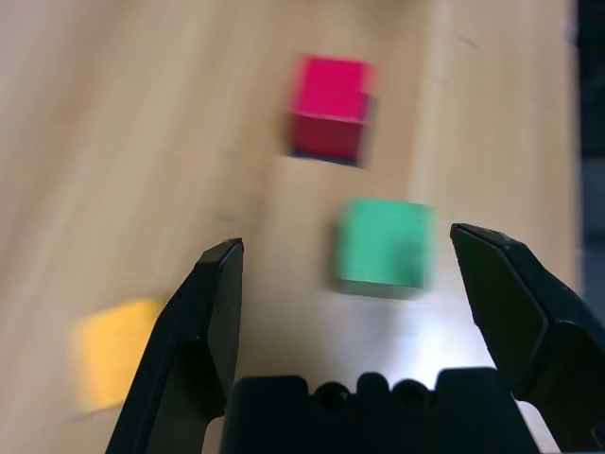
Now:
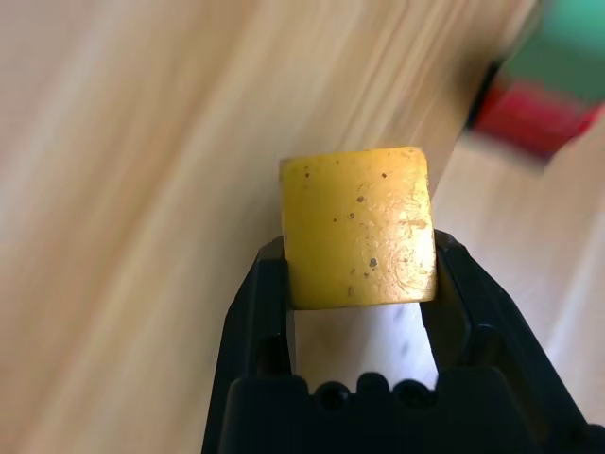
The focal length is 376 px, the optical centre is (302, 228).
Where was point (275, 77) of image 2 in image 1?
[118, 128]
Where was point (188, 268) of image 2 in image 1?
[50, 310]
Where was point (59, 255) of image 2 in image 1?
out of view
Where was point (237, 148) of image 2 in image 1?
[89, 194]
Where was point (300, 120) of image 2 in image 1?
[144, 159]
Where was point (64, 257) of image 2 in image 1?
out of view
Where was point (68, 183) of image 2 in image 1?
out of view
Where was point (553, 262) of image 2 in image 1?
hidden
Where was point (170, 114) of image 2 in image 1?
[23, 177]
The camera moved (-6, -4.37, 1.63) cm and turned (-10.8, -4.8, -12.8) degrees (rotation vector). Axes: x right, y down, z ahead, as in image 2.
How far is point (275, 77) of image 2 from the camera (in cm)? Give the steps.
Match in image 1: (118, 128)
Lens distortion: small
Without the rotation = (118, 128) rotated by (10.8, 4.8, 12.8) degrees = (178, 15)
Disparity in x = 178 - 275 = -97 px
Pixels from centre = 178 - 302 = -124 px
Depth = (focal length * move right - pixels from centre * move ahead) / disparity = (376 * (-6) - (-124) * 1.63) / (-97) = (-2256 - (-202.12)) / (-97) = -2053.88 / (-97) = 21.2 cm
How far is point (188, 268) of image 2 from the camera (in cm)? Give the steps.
Match in image 1: (50, 310)
Lens distortion: small
Without the rotation = (50, 310) rotated by (10.8, 4.8, 12.8) degrees = (92, 185)
Disparity in x = 92 - 188 = -96 px
Pixels from centre = 92 - 302 = -210 px
Depth = (focal length * move right - pixels from centre * move ahead) / disparity = (376 * (-6) - (-210) * 1.63) / (-96) = (-2256 - (-342.3)) / (-96) = -1913.7 / (-96) = 19.9 cm
